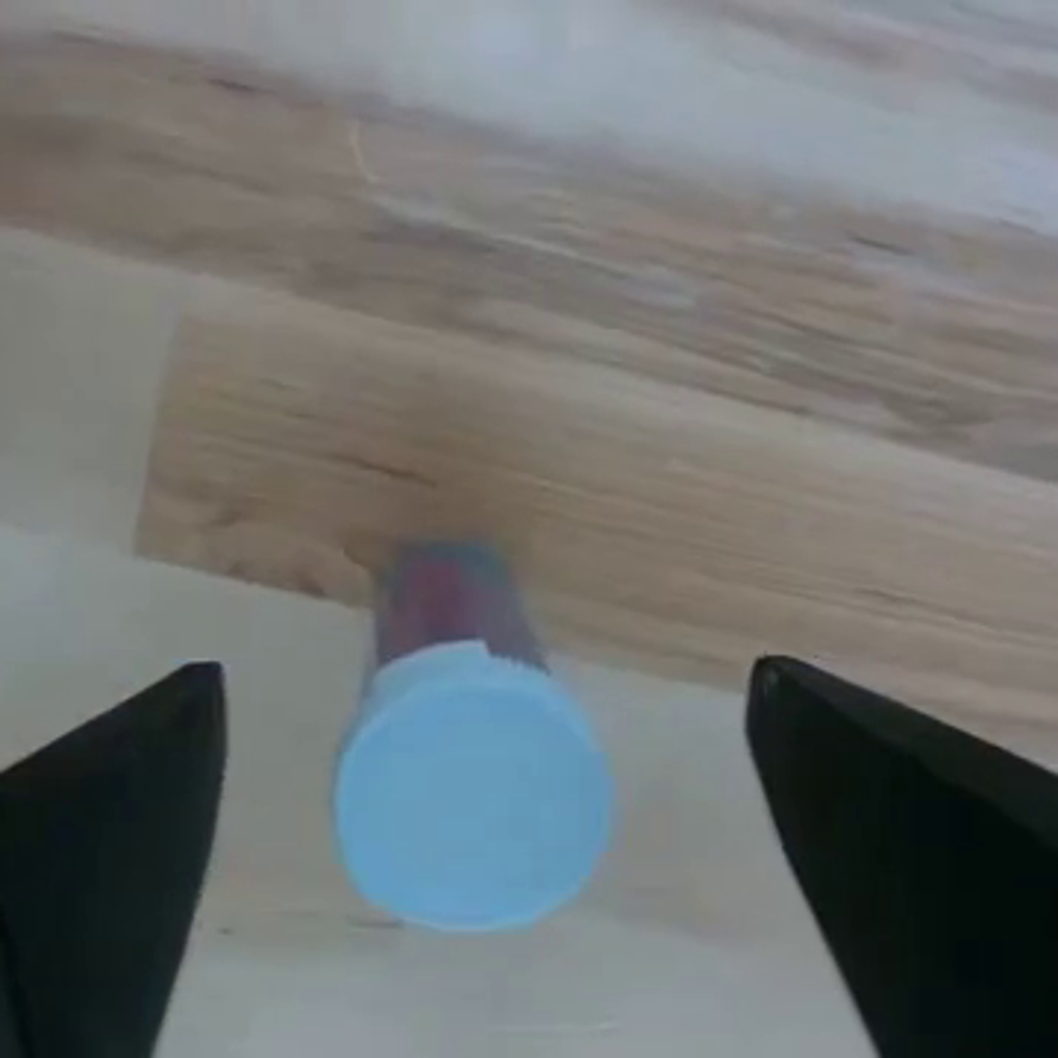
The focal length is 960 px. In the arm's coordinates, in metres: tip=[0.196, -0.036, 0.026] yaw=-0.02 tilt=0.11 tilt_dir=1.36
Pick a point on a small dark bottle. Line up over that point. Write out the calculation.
Small dark bottle: at (465, 736)
Spot straight below the gripper: (487, 705)
Offset right in the picture ≈ -0.004 m
Offset up in the picture ≈ 0.008 m (as if seen from straight overhead; perspective puts the point's pixel below the landing spot)
Picture right, in the arm's axes = (cos(yaw), sin(yaw)) = (cos(-0.02), sin(-0.02)) = (1.000, -0.020)
Picture up, in the arm's axes = (-sin(yaw), cos(yaw)) = (0.020, 1.000)
Move = offset right × picture right + offset up × picture up = -0.004 × (1.000, -0.020) + 0.008 × (0.020, 1.000) = (-0.004, 0.008) m
Target = tip + move = (0.196, -0.036) + (-0.004, 0.008) = (0.192, -0.028) m
Distance to move = √((-0.004)² + 0.008²) = 0.009 m
Lined up before moving (within 0.02 m)? 0.009 < 0.02, so yes
